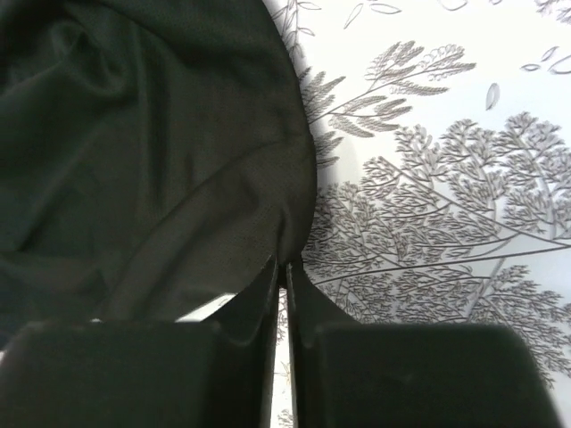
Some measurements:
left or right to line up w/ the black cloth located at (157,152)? Left.
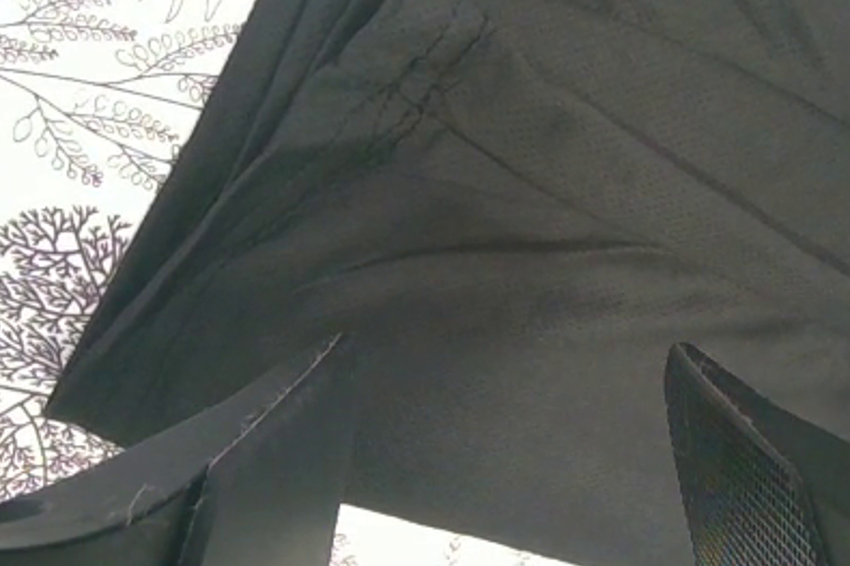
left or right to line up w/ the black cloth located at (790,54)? Right.
